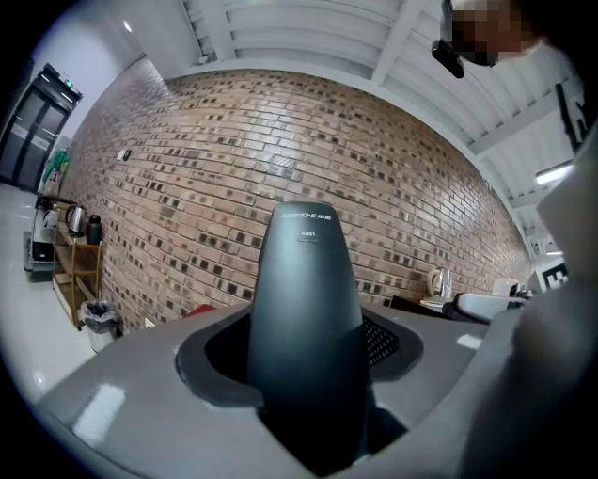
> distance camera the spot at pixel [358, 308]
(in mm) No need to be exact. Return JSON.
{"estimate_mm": 87}
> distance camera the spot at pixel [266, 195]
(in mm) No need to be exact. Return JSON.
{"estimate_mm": 643}
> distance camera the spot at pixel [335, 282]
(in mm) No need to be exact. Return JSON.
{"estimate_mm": 90}
